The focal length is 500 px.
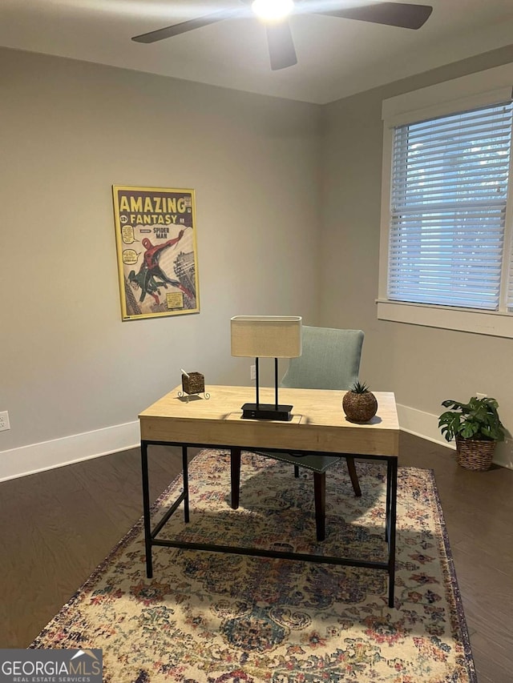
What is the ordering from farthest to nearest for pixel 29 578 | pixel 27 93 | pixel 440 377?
pixel 440 377 > pixel 27 93 > pixel 29 578

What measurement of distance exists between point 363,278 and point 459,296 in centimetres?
89

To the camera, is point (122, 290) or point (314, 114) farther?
point (314, 114)

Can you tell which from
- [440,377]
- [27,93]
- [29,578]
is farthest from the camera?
[440,377]

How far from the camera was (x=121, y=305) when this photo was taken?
11.5ft

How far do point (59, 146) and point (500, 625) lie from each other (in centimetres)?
341

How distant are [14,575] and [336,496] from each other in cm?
169

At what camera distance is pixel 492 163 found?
10.2 feet

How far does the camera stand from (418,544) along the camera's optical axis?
2.39 meters

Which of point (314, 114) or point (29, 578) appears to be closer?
point (29, 578)

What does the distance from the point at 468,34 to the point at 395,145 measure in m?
0.83

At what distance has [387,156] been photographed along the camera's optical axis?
12.3ft

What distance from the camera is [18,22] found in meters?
2.70

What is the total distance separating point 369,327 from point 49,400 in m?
2.51

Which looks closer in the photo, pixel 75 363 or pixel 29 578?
pixel 29 578

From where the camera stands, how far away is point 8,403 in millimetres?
3156

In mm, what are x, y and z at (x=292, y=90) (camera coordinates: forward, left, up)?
(3969, -285, 2014)

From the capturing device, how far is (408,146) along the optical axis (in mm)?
3615

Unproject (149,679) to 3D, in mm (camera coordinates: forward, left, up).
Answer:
(1655, 357, -1129)

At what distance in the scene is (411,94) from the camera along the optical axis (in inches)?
137

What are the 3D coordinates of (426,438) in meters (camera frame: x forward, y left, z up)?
(3.73, -1.27, -0.73)

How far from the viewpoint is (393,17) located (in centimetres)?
212

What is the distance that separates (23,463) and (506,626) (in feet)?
9.29
